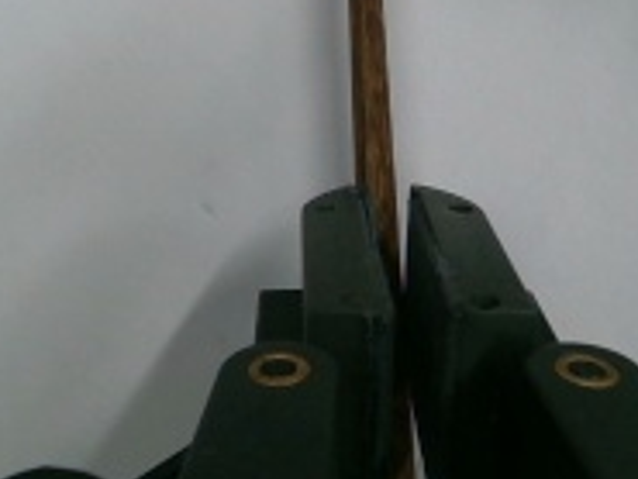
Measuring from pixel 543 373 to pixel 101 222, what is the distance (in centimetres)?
8.0

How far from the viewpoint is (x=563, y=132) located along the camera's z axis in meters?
0.14

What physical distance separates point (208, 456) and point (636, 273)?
9.4 centimetres

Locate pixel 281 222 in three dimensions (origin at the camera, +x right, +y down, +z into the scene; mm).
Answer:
(-6, -3, 125)

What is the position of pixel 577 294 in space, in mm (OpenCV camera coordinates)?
(43, 9, 126)

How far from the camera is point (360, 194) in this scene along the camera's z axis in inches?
4.19

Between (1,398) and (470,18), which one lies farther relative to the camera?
(470,18)

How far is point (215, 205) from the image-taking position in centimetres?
12.5

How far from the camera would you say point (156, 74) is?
0.438 feet

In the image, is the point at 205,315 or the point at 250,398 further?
the point at 205,315

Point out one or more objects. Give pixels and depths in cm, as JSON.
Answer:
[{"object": "thin brown wooden chopstick", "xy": [370, 49], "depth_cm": 13.6}]

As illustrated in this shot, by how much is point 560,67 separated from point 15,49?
10.1 cm

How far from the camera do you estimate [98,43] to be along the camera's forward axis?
135mm

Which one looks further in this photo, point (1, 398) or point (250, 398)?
point (1, 398)

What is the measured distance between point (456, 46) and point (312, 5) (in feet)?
0.10

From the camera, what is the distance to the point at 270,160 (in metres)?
0.13

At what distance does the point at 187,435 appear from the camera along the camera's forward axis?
0.11 m

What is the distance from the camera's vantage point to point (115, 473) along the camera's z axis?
109 mm
